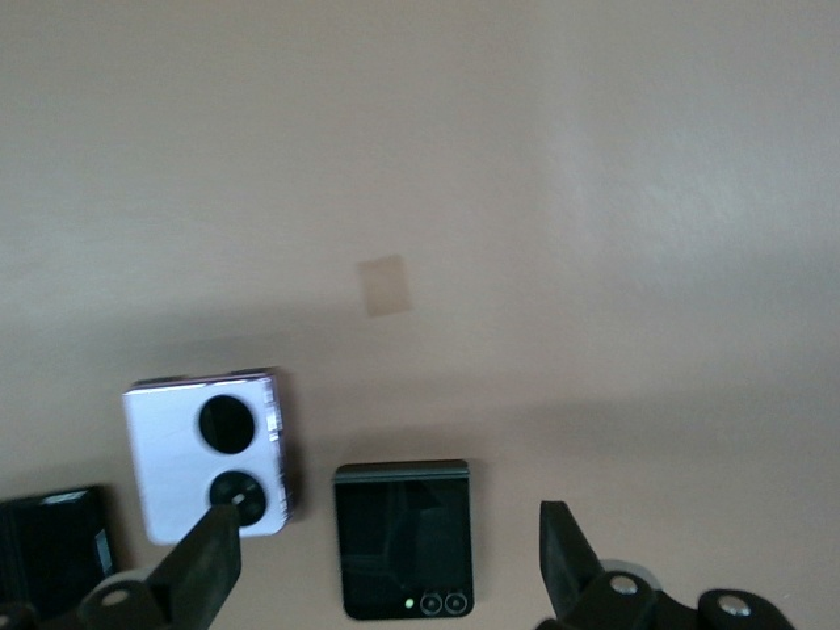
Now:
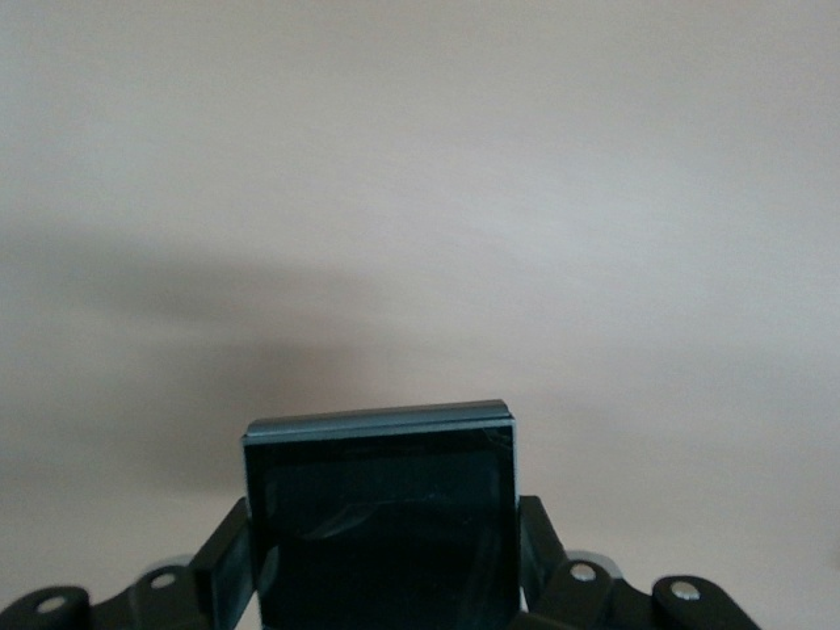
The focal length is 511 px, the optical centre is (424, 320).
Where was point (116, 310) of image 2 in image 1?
[705, 425]
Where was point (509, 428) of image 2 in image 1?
moved
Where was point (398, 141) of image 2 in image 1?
out of view
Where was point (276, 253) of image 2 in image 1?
out of view
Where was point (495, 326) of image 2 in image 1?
out of view
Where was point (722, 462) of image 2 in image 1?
out of view
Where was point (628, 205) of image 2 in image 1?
out of view
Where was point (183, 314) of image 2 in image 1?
[770, 412]
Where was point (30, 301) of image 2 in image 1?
[626, 437]
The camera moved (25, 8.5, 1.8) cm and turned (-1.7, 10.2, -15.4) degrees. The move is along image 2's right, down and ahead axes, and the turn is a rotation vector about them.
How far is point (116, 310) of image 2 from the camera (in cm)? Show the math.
In image 1: (705, 425)
Lens distortion: small
With the camera's turn undone = (705, 425) rotated by (1.7, -10.2, 15.4) degrees = (564, 456)
Shift in x = 564 - 116 = 448 px
Pixels from centre = 564 - 424 = 140 px
Depth = (focal length * move right - pixels from centre * move ahead) / shift = (511 * 25 - 140 * 1.8) / 448 = (12775 - 252) / 448 = 12523 / 448 = 28.0 cm
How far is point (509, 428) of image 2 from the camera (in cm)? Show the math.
In image 1: it moved, so can't triangulate
Depth by eye: about 13.6 cm
